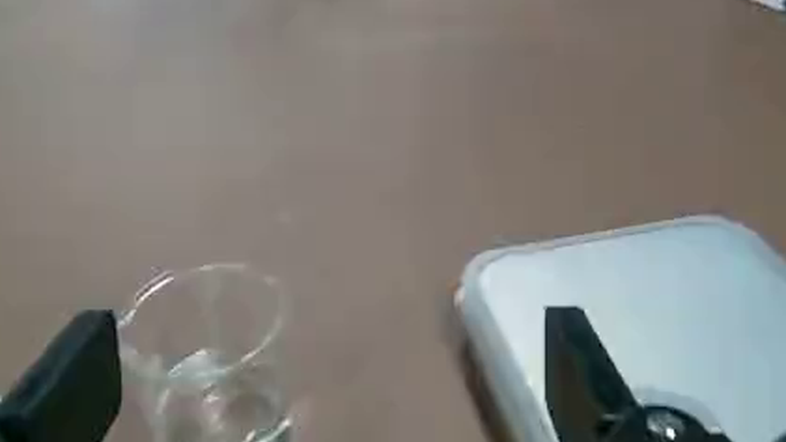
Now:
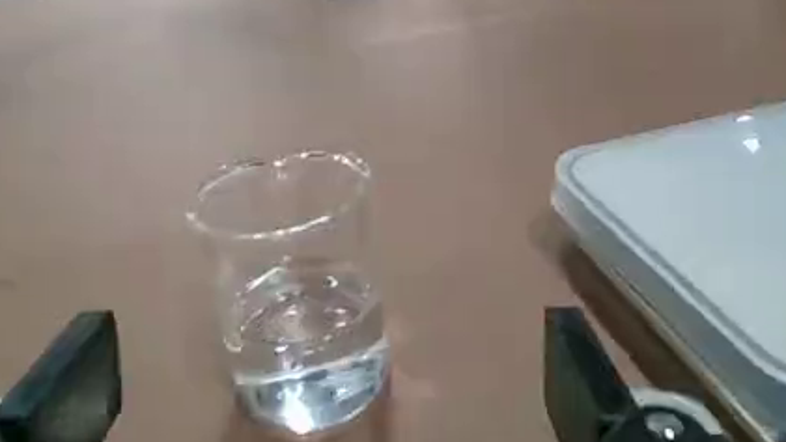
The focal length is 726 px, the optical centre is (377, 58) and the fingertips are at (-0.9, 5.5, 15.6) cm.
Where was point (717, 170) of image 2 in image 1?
[606, 297]
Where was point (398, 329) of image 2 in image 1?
[303, 412]
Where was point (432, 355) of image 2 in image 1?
out of view
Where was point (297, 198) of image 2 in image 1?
[222, 310]
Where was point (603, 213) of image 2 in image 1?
[496, 338]
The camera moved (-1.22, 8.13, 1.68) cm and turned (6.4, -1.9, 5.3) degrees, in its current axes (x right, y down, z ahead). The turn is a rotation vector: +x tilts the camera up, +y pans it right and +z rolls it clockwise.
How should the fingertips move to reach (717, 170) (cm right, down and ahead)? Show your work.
Match in image 1: (606, 297)
Lens distortion: small
With the camera's turn undone = (606, 297) rotated by (-6.4, 1.9, -5.3) degrees = (670, 369)
Parallax in y = 369 - 170 = 199 px
Pixels from centre = 369 - 58 = 311 px
Depth = (focal length * move down - pixels from centre * move ahead) / parallax = (726 * 8.13 - 311 * 1.68) / 199 = (5902.38 - 522.48) / 199 = 5379.9 / 199 = 27.0 cm
Right of the camera ≈ 12.8 cm
Down from the camera ≈ 4.2 cm
Offset = (right, down, depth) - fingertips = (12.8, 4.2, 27.0) - (-0.9, 5.5, 15.6) = (13.7, -1.3, 11.4) cm
Is that point where the fingertips would close? no
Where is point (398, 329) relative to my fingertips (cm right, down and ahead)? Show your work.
Match in image 1: (303, 412)
Lens distortion: small
With the camera's turn undone = (303, 412) rotated by (-6.4, 1.9, -5.3) degrees = (362, 522)
Parallax in y = 522 - 329 = 193 px
Pixels from centre = 522 - 58 = 464 px
Depth = (focal length * move down - pixels from centre * move ahead) / parallax = (726 * 8.13 - 464 * 1.68) / 193 = (5902.38 - 779.52) / 193 = 5122.86 / 193 = 26.5 cm
Right of the camera = (x - centre x) * depth / focal length = (398 - 377) * 26.5 / 726 = 0.8 cm
Down from the camera = (y - centre y) * depth / focal length = (329 - 58) * 26.5 / 726 = 9.9 cm
Offset = (right, down, depth) - fingertips = (0.8, 9.9, 26.5) - (-0.9, 5.5, 15.6) = (1.7, 4.4, 10.9) cm
Is that point where the fingertips would close? no
